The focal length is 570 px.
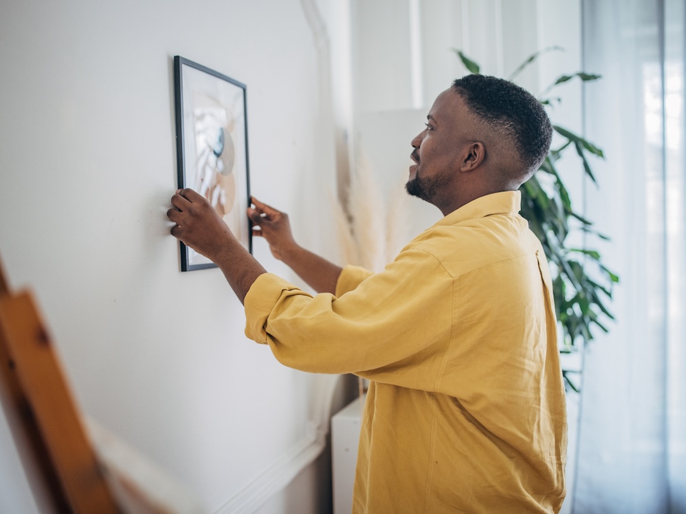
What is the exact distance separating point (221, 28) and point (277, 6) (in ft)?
1.33

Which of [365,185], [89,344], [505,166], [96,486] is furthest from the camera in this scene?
[365,185]

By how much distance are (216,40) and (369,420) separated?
1044 millimetres

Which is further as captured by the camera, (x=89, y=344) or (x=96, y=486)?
(x=89, y=344)

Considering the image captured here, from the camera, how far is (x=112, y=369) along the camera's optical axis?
3.70 feet

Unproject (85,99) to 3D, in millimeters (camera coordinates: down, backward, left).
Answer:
(-298, -1063, 487)

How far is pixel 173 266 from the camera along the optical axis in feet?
4.31

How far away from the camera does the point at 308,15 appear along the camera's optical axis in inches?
81.4

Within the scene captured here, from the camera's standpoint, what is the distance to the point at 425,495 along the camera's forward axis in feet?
3.83

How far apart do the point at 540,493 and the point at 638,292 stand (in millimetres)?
1446

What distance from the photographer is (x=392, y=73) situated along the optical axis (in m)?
2.70

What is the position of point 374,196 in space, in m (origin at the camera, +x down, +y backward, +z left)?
(-0.23, -2.16, -0.12)

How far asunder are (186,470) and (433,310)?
28.8 inches

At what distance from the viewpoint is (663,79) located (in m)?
2.33

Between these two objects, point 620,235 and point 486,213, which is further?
point 620,235

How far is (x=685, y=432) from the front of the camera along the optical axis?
7.69ft

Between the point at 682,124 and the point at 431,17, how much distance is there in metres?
1.19

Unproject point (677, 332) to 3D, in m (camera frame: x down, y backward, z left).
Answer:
(0.31, -2.36, -1.38)

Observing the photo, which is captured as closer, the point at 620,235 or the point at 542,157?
the point at 542,157

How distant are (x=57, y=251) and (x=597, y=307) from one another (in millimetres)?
2049

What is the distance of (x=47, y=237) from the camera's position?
98 cm

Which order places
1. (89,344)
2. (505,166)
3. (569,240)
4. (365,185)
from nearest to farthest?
(89,344) → (505,166) → (365,185) → (569,240)

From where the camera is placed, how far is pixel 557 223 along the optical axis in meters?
2.16
